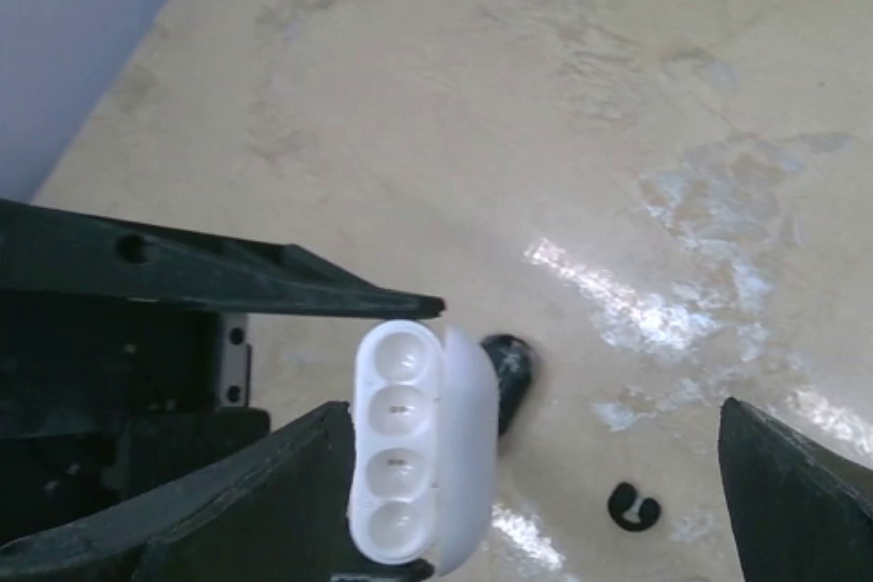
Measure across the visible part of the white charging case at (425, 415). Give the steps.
Real size ≈ 6.1 cm
Edge pixels: (419, 558), (430, 330)
Size in the image = sqrt((430 - 419)^2 + (558 - 330)^2) = 228 px
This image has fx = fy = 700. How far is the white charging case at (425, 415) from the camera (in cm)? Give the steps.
Depth = focal length * real size / size in the image = 700 * 6.1 / 228 = 18.7 cm
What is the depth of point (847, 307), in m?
0.356
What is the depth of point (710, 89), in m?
0.412
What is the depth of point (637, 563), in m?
0.359
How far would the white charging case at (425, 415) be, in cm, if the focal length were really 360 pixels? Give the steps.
Depth = focal length * real size / size in the image = 360 * 6.1 / 228 = 9.6 cm
